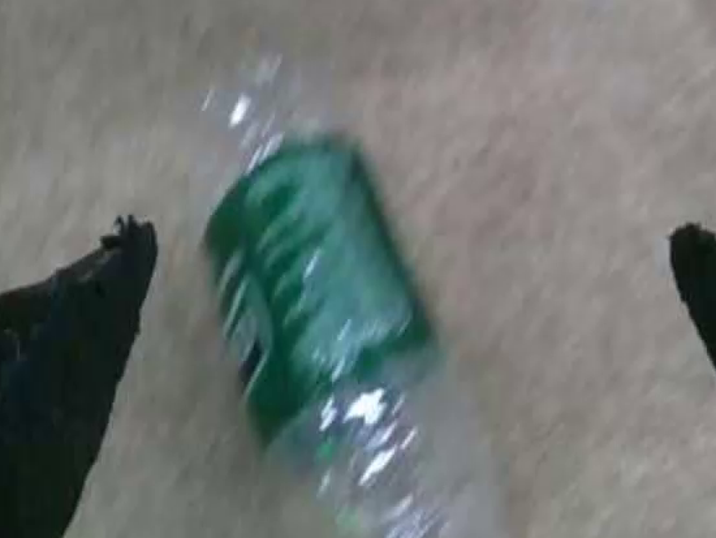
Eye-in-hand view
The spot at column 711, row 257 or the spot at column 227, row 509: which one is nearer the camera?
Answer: The spot at column 711, row 257
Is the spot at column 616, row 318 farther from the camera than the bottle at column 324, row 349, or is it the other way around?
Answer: The spot at column 616, row 318
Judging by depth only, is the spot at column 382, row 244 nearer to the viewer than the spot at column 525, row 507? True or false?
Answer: True
